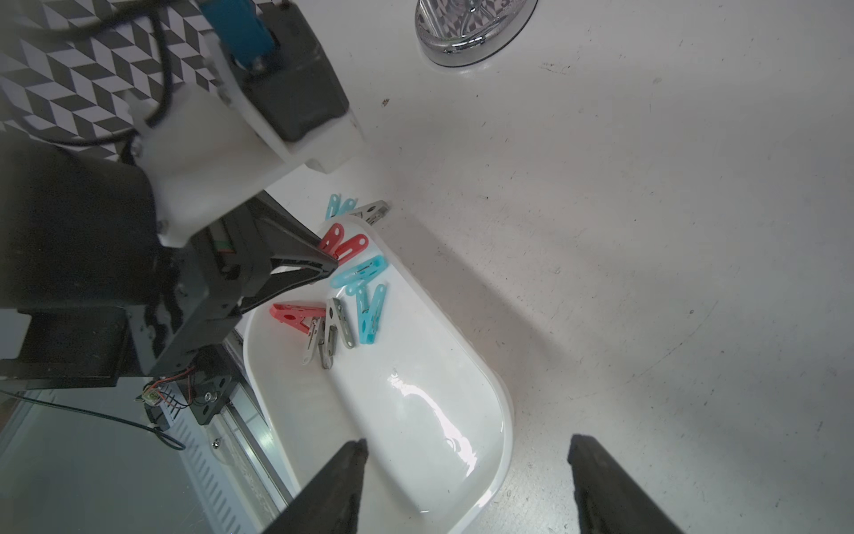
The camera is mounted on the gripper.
Q1. how far is the light blue clothespin at (x=366, y=271) off the gripper centerline, left or right in centimetres?
A1. 8 centimeters to the left.

Q2. how far is the red clothespin at (x=289, y=314) away from the gripper tips
In centimetres, please.
A2. Approx. 26 centimeters.

Q3. Tell me the distance from the viewpoint to the light blue clothespin at (x=366, y=271). In centimetres, please.
A3. Approx. 30 centimeters.

